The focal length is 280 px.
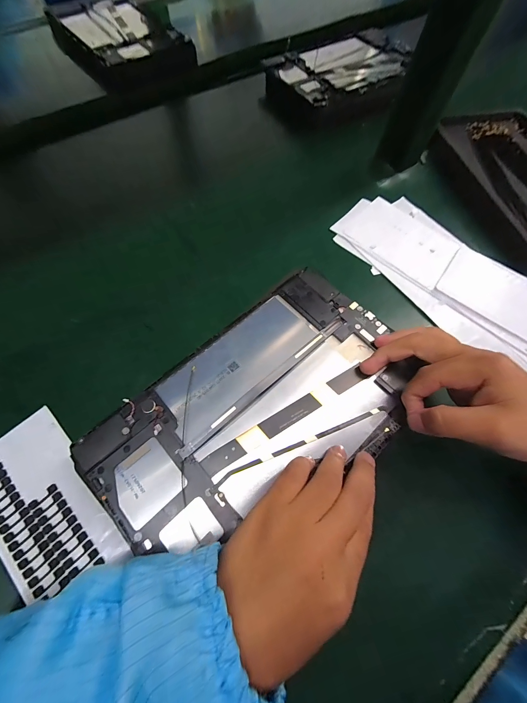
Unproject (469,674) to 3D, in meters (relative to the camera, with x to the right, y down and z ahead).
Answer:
(0.126, 0.198, 0.172)

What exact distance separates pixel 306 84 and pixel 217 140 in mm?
468

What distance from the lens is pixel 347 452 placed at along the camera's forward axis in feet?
0.638

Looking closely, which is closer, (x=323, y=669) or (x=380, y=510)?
(x=323, y=669)

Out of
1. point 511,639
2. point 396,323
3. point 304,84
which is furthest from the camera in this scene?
point 304,84

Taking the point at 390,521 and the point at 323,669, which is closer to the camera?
the point at 323,669

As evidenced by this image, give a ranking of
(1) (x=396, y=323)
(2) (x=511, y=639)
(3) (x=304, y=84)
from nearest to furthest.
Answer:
(2) (x=511, y=639) → (1) (x=396, y=323) → (3) (x=304, y=84)

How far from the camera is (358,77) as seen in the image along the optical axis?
41.9 centimetres

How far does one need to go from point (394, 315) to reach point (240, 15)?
4.560 feet

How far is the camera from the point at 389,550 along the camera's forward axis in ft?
0.716

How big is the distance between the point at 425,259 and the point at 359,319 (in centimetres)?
12.6

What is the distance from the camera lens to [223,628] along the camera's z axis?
0.406 feet

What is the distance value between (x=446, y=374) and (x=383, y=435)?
0.059 meters

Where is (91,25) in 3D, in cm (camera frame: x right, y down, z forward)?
(-29.3, -55.4, 47.6)

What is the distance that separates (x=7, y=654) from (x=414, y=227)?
1.399 feet

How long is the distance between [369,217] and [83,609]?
382 millimetres

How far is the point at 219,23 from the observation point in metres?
1.027

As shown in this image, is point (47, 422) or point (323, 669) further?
point (47, 422)

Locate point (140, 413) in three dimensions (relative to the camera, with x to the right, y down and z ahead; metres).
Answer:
(-0.089, 0.045, 0.203)

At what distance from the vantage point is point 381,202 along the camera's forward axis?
324mm

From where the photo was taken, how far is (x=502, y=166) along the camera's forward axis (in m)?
0.346

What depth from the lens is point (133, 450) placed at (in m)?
0.196

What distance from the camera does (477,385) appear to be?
0.553 feet
